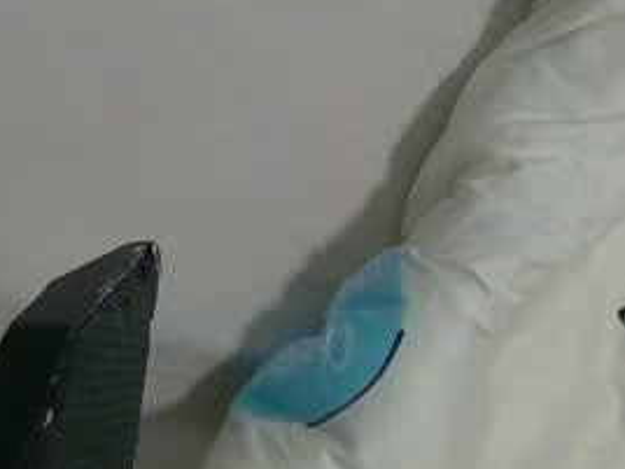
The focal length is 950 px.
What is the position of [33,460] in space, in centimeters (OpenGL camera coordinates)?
(-2.2, -1.8, -7.7)

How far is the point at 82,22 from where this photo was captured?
354 millimetres

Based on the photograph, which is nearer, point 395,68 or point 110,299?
point 110,299

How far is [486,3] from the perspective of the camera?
0.480 m

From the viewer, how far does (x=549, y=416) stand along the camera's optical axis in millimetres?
377

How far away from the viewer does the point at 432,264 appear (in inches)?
13.68

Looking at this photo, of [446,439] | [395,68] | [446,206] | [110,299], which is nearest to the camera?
[110,299]

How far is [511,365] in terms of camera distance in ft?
1.197

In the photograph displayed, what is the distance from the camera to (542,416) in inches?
14.75

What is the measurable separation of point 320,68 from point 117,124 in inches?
4.05

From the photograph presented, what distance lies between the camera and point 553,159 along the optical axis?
1.279 feet

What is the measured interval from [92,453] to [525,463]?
0.302 metres

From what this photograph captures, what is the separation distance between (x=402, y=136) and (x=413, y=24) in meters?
0.064

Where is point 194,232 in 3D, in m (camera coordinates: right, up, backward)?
(-0.044, 0.002, -0.359)

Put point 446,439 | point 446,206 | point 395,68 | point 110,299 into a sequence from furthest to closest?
point 395,68, point 446,206, point 446,439, point 110,299

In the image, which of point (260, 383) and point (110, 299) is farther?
point (260, 383)

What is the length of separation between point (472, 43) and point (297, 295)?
177mm

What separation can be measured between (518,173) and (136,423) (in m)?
0.295

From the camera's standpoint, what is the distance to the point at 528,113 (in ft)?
1.311

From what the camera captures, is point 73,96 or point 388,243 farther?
point 388,243

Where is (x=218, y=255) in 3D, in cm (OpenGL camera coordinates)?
(-3.5, -0.7, -36.2)

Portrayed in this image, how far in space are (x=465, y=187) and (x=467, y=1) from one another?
0.144 meters

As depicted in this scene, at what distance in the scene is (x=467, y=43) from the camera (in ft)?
1.518
